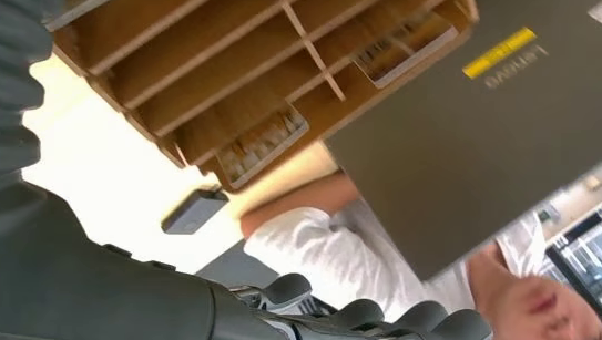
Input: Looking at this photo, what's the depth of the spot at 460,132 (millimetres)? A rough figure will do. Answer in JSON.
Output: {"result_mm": 404}
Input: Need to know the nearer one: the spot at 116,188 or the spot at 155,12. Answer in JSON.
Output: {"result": "spot at 155,12"}
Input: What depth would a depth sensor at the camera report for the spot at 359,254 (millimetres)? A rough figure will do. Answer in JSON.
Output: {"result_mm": 665}
